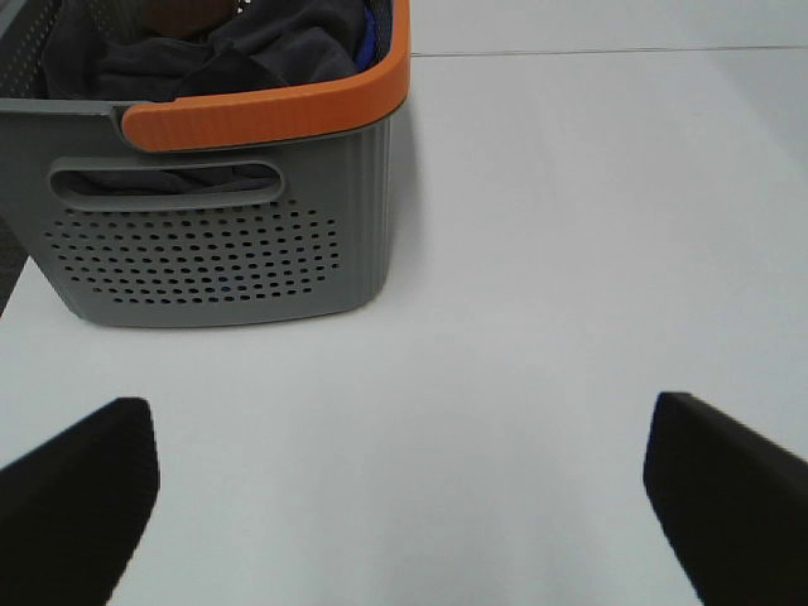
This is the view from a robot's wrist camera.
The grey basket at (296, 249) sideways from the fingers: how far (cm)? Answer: left by 6.2
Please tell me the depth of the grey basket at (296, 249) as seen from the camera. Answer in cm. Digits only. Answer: 38.6
